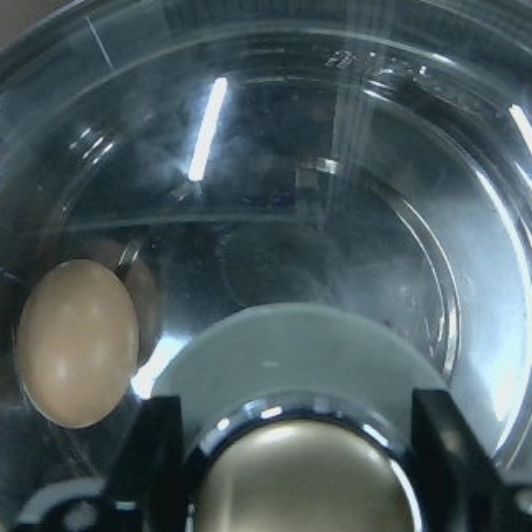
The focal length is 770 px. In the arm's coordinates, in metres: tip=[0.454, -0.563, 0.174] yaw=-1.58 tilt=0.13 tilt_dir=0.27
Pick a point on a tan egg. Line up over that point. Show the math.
Tan egg: pixel (78, 331)
Spot straight below the gripper: (291, 433)
Error right in the image ≈ -0.070 m
Error up in the image ≈ 0.001 m
Image right, in the arm's axes = (cos(yaw), sin(yaw)) = (cos(-1.58), sin(-1.58)) = (-0.009, -1.000)
Image up, in the arm's axes = (-sin(yaw), cos(yaw)) = (1.000, -0.009)
Move = error right · image right + error up · image up = -0.070 · (-0.009, -1.000) + 0.001 · (1.000, -0.009) = (0.002, 0.070) m
Goal = tip + move = (0.454, -0.563) + (0.002, 0.070) = (0.456, -0.493) m
Distance to move = √(0.002² + 0.070²) = 0.070 m
Lined up before moving (within 0.02 m)? 0.070 ≥ 0.02, so no
